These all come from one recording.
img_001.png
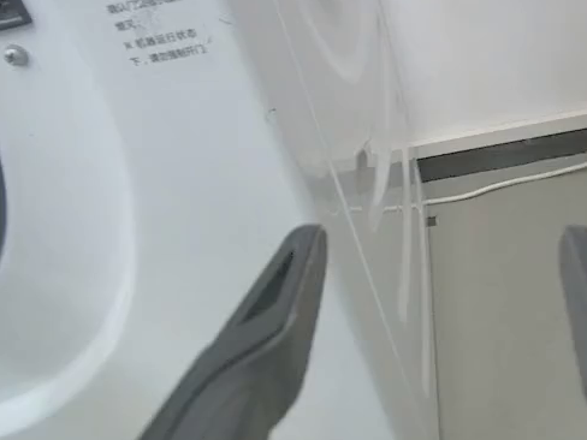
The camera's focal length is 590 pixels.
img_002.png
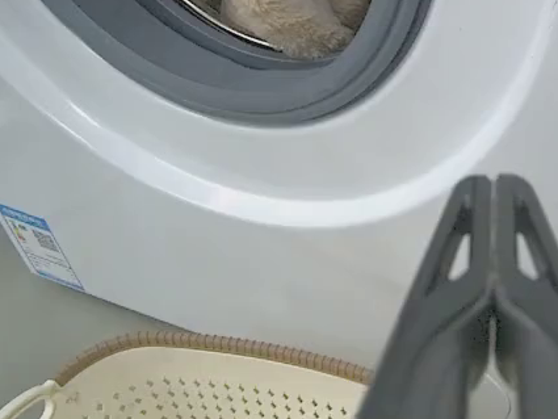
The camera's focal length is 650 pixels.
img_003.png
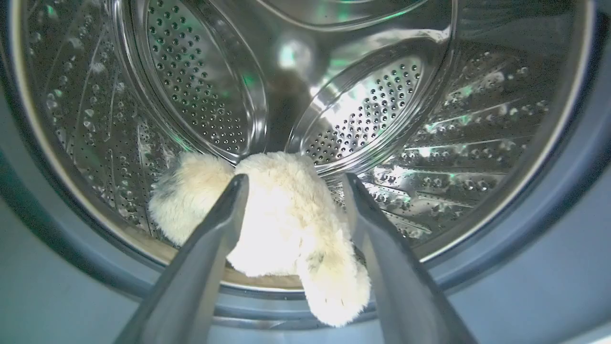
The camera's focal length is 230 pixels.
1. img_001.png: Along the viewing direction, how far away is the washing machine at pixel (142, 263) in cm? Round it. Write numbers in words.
Thirty-one centimetres.
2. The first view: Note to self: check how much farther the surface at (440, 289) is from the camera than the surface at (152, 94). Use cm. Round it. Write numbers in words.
Forty-six centimetres.
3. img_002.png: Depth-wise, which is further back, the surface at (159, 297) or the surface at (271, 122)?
The surface at (159, 297).
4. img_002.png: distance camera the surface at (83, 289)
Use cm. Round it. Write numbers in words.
Seventy-nine centimetres.
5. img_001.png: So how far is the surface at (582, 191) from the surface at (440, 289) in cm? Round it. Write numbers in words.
Twenty-five centimetres.
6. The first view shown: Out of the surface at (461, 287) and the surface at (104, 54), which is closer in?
The surface at (104, 54).
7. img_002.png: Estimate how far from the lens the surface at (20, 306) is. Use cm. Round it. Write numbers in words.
Eighty-four centimetres.
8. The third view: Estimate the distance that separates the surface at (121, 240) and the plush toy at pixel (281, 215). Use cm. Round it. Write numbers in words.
Twelve centimetres.
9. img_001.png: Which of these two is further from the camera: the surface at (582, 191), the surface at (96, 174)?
The surface at (582, 191).
